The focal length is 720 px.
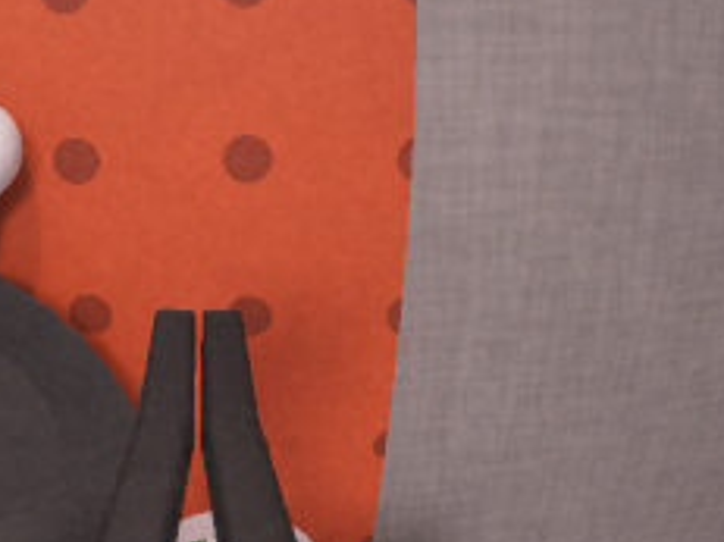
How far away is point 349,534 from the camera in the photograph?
0.267 m

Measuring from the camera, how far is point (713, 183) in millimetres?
229

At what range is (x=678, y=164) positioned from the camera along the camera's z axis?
0.735ft

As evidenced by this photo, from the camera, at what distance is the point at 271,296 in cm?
22.2

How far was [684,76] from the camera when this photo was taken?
21.2cm

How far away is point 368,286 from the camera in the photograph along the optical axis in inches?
8.86

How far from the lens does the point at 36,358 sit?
210mm

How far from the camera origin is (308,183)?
0.209 metres
